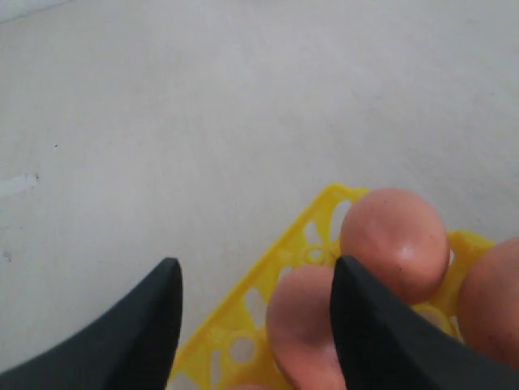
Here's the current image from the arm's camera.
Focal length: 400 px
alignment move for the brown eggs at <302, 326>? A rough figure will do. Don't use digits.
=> Right by two centimetres / down by two centimetres
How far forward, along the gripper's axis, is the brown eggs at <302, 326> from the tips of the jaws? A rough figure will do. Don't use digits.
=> One centimetre
